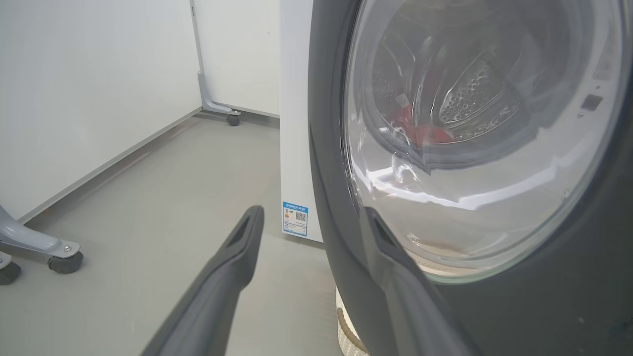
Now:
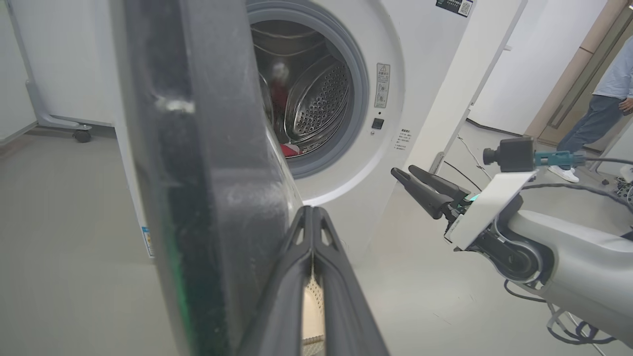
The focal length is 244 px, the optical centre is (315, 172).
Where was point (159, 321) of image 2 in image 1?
[287, 295]
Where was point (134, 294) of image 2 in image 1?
[267, 263]
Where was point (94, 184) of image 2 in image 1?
[240, 160]
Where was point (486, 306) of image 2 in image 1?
out of view
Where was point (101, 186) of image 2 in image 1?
[245, 163]
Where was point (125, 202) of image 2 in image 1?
[263, 179]
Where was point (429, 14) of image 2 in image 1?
out of view
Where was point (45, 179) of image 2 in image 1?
[205, 153]
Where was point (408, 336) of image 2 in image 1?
out of view
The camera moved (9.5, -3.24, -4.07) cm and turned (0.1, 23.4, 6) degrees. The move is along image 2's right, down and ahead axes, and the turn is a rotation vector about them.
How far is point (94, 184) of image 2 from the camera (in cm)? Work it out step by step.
Match in image 1: (240, 160)
Lens distortion: too large to triangulate
Depth ≈ 77.3 cm
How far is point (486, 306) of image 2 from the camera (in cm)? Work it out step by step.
Match in image 1: out of view, so can't triangulate
Depth ≈ 73.1 cm
